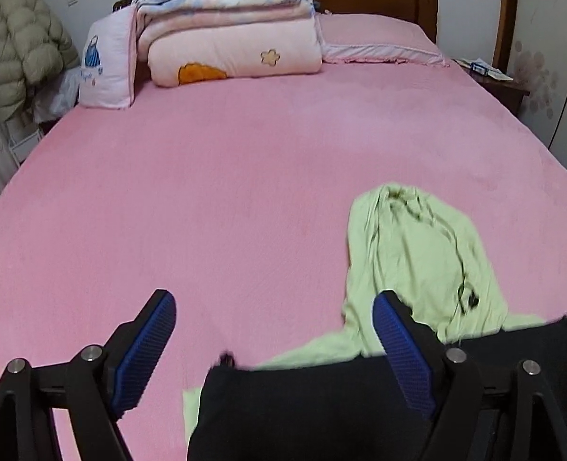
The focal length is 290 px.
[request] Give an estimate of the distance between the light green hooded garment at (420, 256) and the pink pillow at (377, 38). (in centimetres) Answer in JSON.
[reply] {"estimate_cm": 109.6}
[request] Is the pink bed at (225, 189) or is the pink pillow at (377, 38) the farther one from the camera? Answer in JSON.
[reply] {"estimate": "pink pillow"}
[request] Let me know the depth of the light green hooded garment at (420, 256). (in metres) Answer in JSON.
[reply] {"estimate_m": 0.358}
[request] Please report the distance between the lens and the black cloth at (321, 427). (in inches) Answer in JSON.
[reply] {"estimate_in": 9.5}
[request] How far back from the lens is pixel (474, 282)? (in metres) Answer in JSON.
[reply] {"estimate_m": 0.324}
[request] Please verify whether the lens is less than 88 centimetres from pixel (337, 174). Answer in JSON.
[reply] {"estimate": true}
